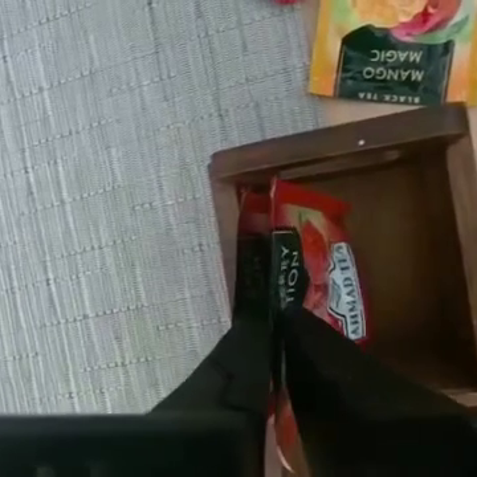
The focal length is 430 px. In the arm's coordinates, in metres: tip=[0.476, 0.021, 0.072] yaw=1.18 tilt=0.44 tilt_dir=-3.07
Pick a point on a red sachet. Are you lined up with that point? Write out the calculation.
Red sachet: at (321, 266)
Where the gripper would land: (291, 294)
Error right in the image ~ 0.012 m
Error up in the image ~ 0.013 m
Image right, in the arm's axes = (cos(yaw), sin(yaw)) = (cos(1.18), sin(1.18)) = (0.381, 0.925)
Image up, in the arm's axes = (-sin(yaw), cos(yaw)) = (-0.925, 0.381)
Move = error right * image right + error up * image up = 0.012 * (0.381, 0.925) + 0.013 * (-0.925, 0.381) = (-0.007, 0.016) m
New position = tip + move = (0.476, 0.021) + (-0.007, 0.016) = (0.469, 0.037) m
Length of the move = sqrt((-0.007)**2 + 0.016**2) = 0.017 m
Lined up (within 0.02 m)? 0.017 < 0.02, so yes
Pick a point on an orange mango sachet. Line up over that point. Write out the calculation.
Orange mango sachet: at (400, 47)
Where the gripper would land: (291, 294)
Error right in the image ~ 0.043 m
Error up in the image ~ 0.098 m
Image right, in the arm's axes = (cos(yaw), sin(yaw)) = (cos(1.18), sin(1.18)) = (0.381, 0.925)
Image up, in the arm's axes = (-sin(yaw), cos(yaw)) = (-0.925, 0.381)
Move = error right * image right + error up * image up = 0.043 * (0.381, 0.925) + 0.098 * (-0.925, 0.381) = (-0.074, 0.077) m
New position = tip + move = (0.476, 0.021) + (-0.074, 0.077) = (0.402, 0.098) m
Length of the move = sqrt((-0.074)**2 + 0.077**2) = 0.107 m
Lined up before moving (within 0.02 m)? 0.107 >= 0.02, so no
